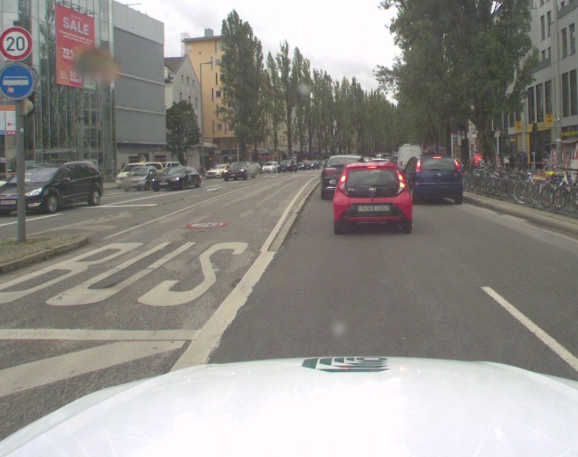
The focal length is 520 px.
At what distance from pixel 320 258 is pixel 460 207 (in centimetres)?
856

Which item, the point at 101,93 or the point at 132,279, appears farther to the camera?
the point at 101,93

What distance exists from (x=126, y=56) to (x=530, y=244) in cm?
6193

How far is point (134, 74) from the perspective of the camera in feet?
210

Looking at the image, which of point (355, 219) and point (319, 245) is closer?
point (319, 245)

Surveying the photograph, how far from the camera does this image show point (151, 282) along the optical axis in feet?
22.7

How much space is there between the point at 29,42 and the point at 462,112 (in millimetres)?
32483

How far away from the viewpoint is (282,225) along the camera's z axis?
11.9m

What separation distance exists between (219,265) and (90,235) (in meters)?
4.35

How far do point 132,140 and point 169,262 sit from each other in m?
59.4

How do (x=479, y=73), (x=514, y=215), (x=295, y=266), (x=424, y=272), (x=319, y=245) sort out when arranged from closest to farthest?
(x=424, y=272) → (x=295, y=266) → (x=319, y=245) → (x=514, y=215) → (x=479, y=73)

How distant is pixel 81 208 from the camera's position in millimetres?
20135

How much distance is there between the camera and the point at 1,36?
365 inches

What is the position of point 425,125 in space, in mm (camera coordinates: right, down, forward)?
(17515, -12847, 63409)

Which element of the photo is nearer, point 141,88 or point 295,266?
point 295,266

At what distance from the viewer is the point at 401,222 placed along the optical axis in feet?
34.7

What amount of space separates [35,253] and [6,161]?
38.0 meters

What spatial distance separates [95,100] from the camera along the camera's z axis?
49294mm

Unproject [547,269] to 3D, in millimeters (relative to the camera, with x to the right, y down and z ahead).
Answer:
(3493, 543, 6821)

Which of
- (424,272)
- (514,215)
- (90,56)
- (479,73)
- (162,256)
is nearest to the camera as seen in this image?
(424,272)

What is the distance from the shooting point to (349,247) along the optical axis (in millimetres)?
9207

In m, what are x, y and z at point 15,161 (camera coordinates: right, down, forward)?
(-20.81, -5.30, 41.95)

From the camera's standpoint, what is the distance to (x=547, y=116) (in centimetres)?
4160
